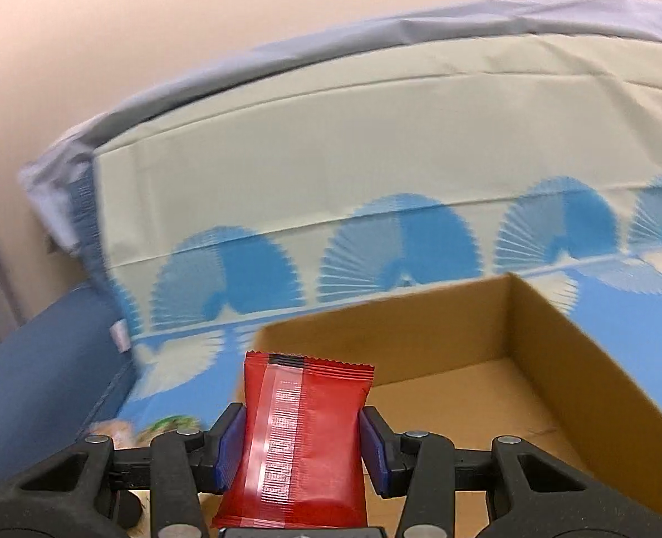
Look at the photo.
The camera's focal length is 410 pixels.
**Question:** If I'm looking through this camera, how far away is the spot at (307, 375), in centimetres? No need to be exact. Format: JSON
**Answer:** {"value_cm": 15}

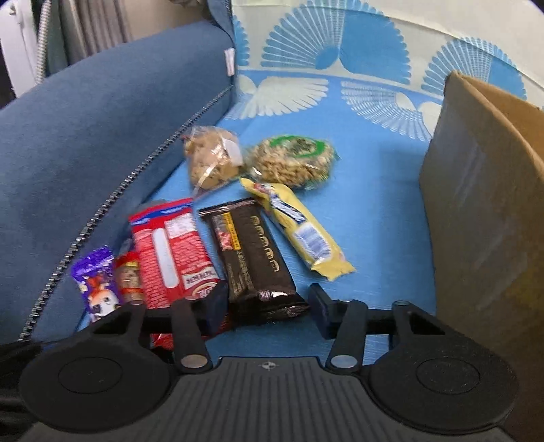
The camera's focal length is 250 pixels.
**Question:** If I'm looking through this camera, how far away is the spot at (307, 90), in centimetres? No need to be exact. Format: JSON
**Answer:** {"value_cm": 42}

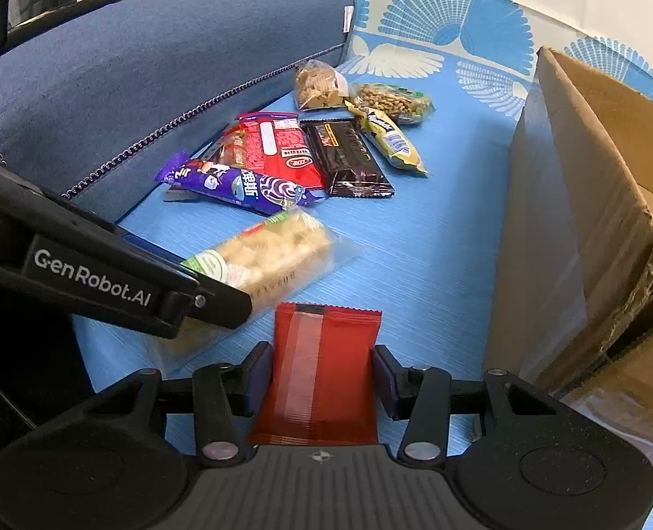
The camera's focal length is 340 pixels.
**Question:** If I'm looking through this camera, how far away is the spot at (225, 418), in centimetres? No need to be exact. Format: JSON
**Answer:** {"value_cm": 7}

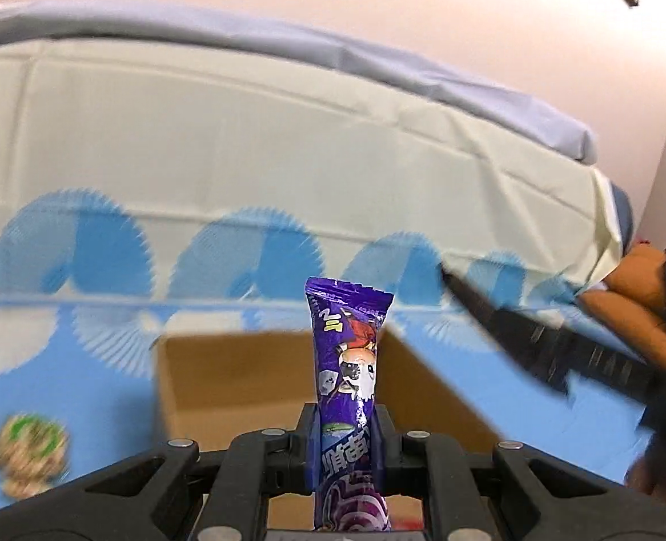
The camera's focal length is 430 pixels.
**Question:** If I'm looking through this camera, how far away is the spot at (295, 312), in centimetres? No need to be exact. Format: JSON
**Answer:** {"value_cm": 75}

